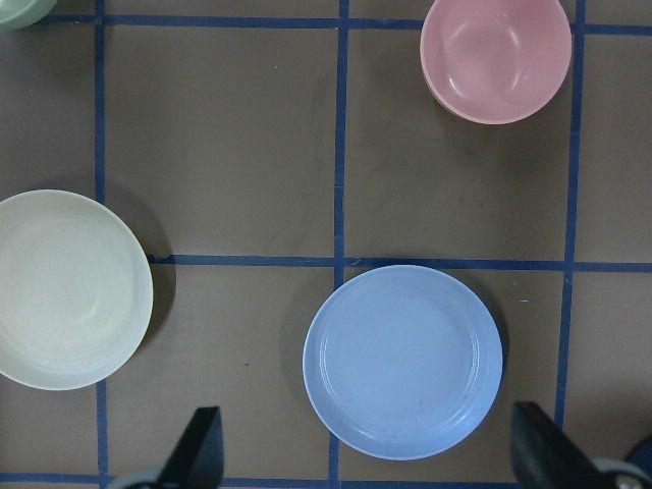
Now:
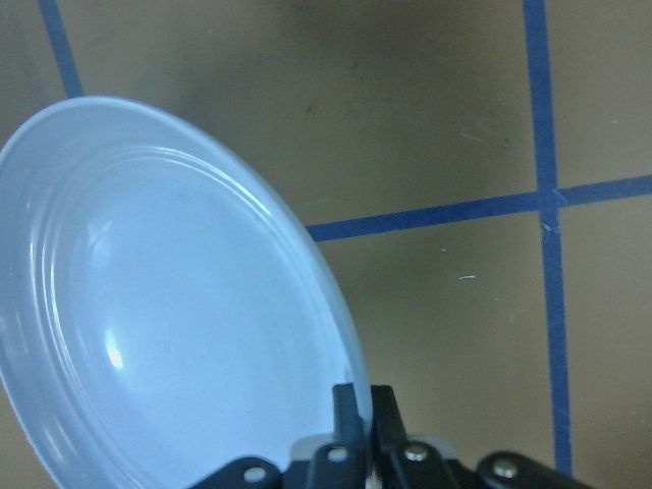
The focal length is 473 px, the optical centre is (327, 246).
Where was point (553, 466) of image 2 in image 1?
[553, 419]
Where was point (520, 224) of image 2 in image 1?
[553, 277]
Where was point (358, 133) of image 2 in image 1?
[483, 216]
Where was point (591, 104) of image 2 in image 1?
[593, 224]
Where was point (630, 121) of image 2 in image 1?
[609, 236]
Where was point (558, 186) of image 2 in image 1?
[574, 261]
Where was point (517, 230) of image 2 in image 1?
[551, 280]
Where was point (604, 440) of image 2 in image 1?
[582, 409]
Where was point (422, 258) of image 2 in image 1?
[502, 286]
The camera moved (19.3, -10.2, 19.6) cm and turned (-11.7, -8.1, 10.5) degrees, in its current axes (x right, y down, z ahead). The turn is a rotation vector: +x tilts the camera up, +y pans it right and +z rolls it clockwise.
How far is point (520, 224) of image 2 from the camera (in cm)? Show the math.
Match in image 1: (553, 277)
Lens distortion: small
Without the rotation = (553, 277) rotated by (11.7, 8.1, -10.5) degrees = (639, 126)
Shift in x = 639 − 520 = 119 px
Pixels from centre = 639 − 327 = 312 px
Depth = (focal length × move right − pixels from centre × move ahead) ÷ shift = (473 × 19.3 − 312 × 19.6) ÷ 119 = (9128.9 − 6115.2) ÷ 119 = 3013.7 ÷ 119 = 25.3 cm
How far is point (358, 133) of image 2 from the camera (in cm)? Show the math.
Match in image 1: (483, 216)
Lens distortion: small
Without the rotation = (483, 216) rotated by (11.7, 8.1, -10.5) degrees = (551, 74)
Shift in x = 551 − 358 = 193 px
Pixels from centre = 551 − 327 = 224 px
Depth = (focal length × move right − pixels from centre × move ahead) ÷ shift = (473 × 19.3 − 224 × 19.6) ÷ 193 = (9128.9 − 4390.4) ÷ 193 = 4738.5 ÷ 193 = 24.6 cm
